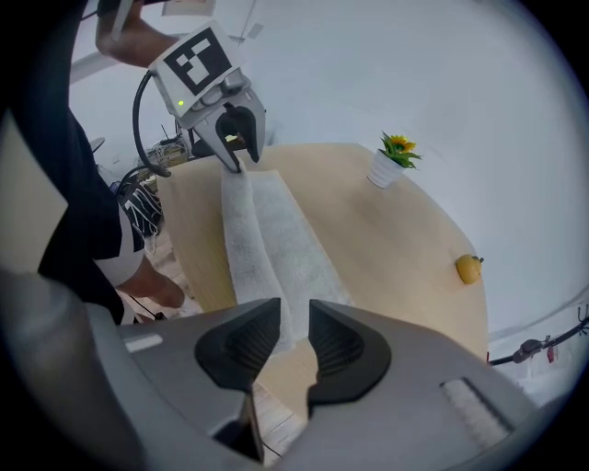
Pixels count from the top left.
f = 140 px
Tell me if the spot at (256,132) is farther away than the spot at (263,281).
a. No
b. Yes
b
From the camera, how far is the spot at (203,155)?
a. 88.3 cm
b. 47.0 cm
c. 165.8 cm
a
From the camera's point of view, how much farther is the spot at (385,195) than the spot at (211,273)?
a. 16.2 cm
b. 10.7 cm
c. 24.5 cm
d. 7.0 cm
c
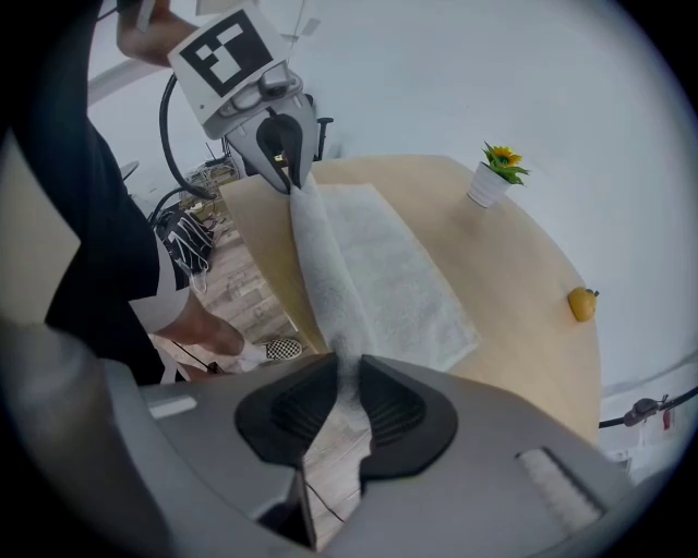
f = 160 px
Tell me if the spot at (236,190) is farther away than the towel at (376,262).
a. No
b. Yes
b
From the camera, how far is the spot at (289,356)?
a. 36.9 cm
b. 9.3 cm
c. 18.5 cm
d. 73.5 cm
d
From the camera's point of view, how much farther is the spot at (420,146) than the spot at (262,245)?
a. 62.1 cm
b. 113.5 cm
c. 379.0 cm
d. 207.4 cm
a
